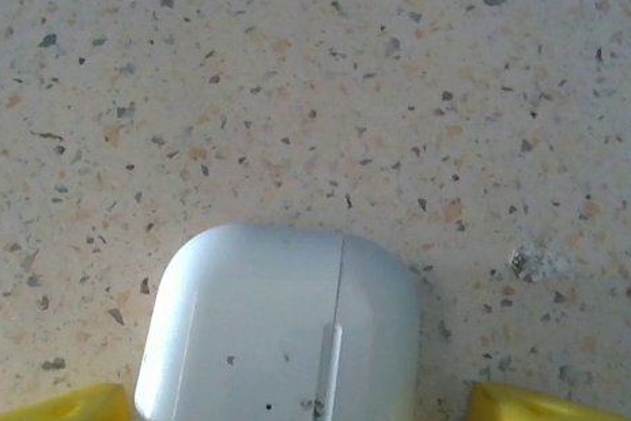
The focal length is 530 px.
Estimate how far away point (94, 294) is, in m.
0.104
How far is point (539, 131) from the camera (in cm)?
11.4
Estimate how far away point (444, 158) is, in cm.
11.3
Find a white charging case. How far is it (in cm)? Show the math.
Position in the image: (274, 417)
Edges: (140, 374), (412, 396)
Span in the image = √((412 − 140)² + (396 − 374)²) = 273 px
Real span ≈ 4.2 cm
Distance = focal length × real span ÷ span in the image = 530 × 4.2 ÷ 273 = 8.2 cm
